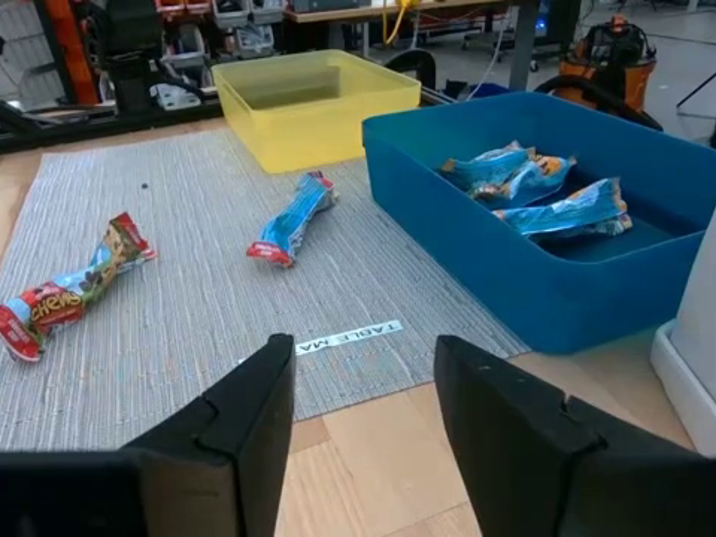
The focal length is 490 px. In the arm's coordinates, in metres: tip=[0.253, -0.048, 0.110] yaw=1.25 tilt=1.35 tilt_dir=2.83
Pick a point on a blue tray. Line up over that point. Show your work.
Blue tray: at (578, 293)
Where the gripper would land: below the picture
Gap right in the picture ≈ 0.111 m
Gap up in the picture ≈ 0.111 m
Picture right, in the arm's axes = (cos(yaw), sin(yaw)) = (cos(1.25), sin(1.25)) = (0.315, 0.949)
Picture up, in the arm's axes = (-sin(yaw), cos(yaw)) = (-0.949, 0.315)
Move = gap right × picture right + gap up × picture up = 0.111 × (0.315, 0.949) + 0.111 × (-0.949, 0.315) = (-0.070, 0.140) m
New position = tip + move = (0.253, -0.048) + (-0.070, 0.140) = (0.183, 0.092) m
Distance to move = √((-0.070)² + 0.140²) = 0.157 m
Already lined up (within 0.02 m)? 0.157 ≥ 0.02, so no
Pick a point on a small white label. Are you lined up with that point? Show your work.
Small white label: at (388, 327)
Where the gripper would land: below the picture
Gap right in the picture ≈ 0.023 m
Gap up in the picture ≈ 0.148 m
Picture right, in the arm's axes = (cos(yaw), sin(yaw)) = (cos(1.25), sin(1.25)) = (0.315, 0.949)
Picture up, in the arm's axes = (-sin(yaw), cos(yaw)) = (-0.949, 0.315)
Move = gap right × picture right + gap up × picture up = 0.023 × (0.315, 0.949) + 0.148 × (-0.949, 0.315) = (-0.133, 0.068) m
New position = tip + move = (0.253, -0.048) + (-0.133, 0.068) = (0.120, 0.020) m
Distance to move = √((-0.133)² + 0.068²) = 0.149 m
Lined up (within 0.02 m)? 0.149 ≥ 0.02, so no
